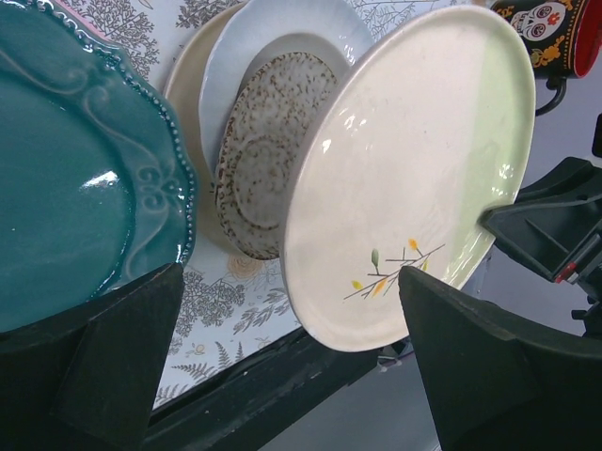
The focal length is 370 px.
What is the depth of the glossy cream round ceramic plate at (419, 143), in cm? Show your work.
Actual size ≈ 20.0 cm
Edge pixels: (306, 329), (507, 23)
Size in the image = √((507 − 306)² + (329 − 23)²) = 366 px
Distance from the camera = focal length × actual size ÷ size in the image = 370 × 20.0 ÷ 366 = 20.2 cm
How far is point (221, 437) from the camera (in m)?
0.382
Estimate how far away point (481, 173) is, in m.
0.253
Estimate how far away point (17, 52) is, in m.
0.152
